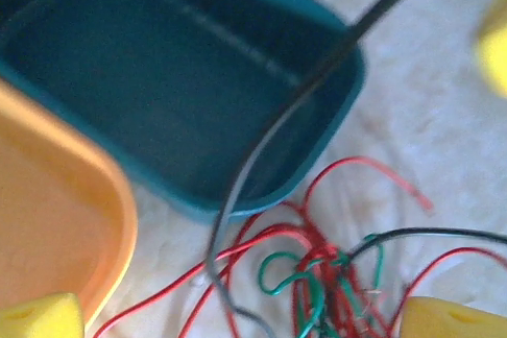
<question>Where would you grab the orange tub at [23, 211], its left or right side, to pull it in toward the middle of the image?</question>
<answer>right</answer>
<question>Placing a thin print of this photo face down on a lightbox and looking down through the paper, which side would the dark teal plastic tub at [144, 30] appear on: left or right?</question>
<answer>right</answer>
